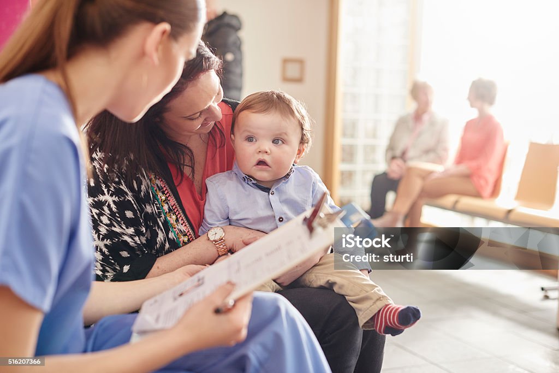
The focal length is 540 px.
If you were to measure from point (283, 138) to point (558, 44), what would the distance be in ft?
12.1

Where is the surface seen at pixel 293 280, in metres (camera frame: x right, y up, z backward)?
(0.04, -0.27, -1.55)

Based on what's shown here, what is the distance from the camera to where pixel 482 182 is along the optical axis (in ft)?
13.7

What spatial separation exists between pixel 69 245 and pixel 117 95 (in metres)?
0.25

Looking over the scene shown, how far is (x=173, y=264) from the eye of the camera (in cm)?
138

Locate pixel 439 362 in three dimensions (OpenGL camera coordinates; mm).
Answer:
(704, -775, -2375)

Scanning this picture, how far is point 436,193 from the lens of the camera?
14.8ft

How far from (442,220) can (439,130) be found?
1.07 metres

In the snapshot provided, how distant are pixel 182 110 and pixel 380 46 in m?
5.01

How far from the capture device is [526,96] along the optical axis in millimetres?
4680

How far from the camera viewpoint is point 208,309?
32.5 inches

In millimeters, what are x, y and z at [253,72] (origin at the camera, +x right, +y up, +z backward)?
(-282, 1217, -5746)

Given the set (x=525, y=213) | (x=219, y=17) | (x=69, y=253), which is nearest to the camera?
(x=69, y=253)

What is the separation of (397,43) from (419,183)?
2.07 meters

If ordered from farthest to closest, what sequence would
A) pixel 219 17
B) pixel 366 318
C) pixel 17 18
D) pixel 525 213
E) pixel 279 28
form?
pixel 279 28, pixel 219 17, pixel 525 213, pixel 17 18, pixel 366 318

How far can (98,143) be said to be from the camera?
1386 mm

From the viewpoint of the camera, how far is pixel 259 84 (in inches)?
228

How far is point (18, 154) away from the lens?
666mm

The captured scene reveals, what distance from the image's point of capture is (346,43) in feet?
19.5

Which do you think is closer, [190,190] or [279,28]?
[190,190]

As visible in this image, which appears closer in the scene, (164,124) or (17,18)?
(164,124)

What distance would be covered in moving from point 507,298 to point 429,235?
1557 mm

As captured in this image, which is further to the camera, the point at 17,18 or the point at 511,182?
the point at 511,182
